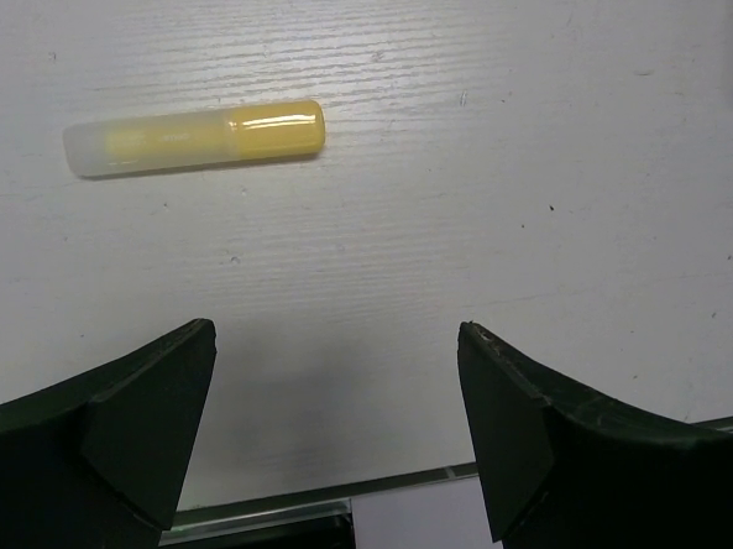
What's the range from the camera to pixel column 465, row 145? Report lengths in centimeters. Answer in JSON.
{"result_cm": 25.4}

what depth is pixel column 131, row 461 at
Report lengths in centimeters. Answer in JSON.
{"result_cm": 9.5}

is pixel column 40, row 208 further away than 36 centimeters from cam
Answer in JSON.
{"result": false}

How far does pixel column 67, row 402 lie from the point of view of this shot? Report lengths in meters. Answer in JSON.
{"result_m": 0.082}

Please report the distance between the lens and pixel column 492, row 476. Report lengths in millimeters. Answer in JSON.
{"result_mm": 113}

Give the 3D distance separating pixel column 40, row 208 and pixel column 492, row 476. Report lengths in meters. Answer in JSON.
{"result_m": 0.230}

